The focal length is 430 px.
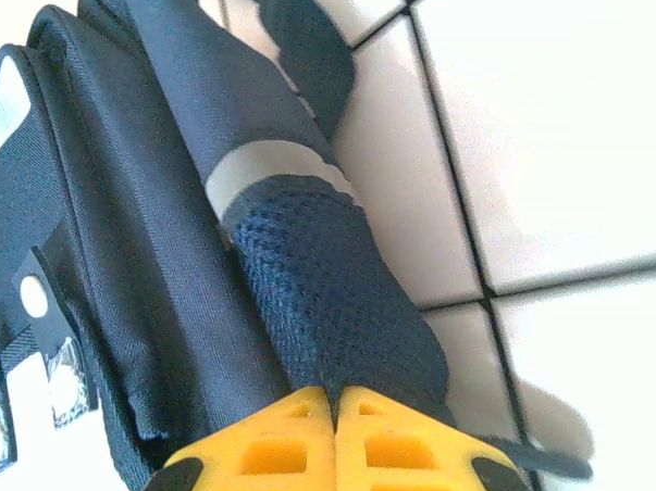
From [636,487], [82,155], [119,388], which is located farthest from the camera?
[82,155]

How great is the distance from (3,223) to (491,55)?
0.20 metres

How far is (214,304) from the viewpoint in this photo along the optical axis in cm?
11.6

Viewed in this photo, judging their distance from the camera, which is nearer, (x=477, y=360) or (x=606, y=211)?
(x=606, y=211)

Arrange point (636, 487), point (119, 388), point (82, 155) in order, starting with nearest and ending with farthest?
point (636, 487) < point (119, 388) < point (82, 155)

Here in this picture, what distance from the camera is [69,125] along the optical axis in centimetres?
15.3

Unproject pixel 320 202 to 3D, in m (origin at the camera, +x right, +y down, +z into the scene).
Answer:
(-0.002, -0.011, 0.115)

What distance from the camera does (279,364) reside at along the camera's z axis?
109 mm

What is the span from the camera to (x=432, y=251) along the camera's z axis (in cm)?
14.1

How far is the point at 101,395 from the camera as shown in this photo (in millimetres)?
128

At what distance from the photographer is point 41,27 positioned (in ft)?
0.56

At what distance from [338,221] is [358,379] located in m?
0.04

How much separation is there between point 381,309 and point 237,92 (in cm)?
7.5

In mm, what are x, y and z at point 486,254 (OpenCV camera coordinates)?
(47, 3, 128)

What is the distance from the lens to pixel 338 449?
64 mm

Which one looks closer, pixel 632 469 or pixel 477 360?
pixel 632 469

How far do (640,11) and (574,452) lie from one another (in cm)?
11.0

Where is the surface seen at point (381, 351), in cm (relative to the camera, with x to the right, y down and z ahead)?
(1.3, 2.6, 10.4)

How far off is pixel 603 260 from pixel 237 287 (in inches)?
3.71

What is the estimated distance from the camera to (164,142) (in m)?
0.14

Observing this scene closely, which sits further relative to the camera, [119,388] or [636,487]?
[119,388]

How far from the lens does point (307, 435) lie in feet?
0.23

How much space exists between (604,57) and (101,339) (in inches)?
6.23
